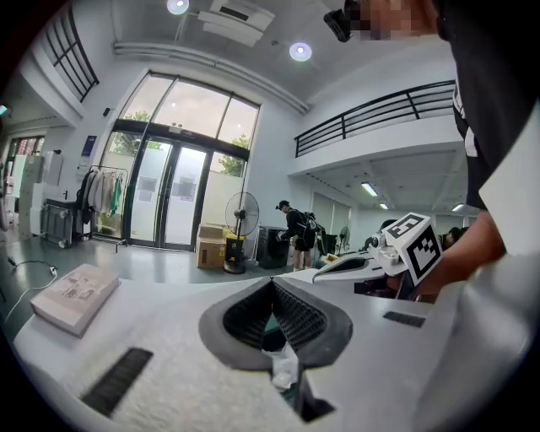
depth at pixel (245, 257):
2.9m
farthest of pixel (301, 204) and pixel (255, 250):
pixel (301, 204)
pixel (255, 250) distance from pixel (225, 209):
1.2m
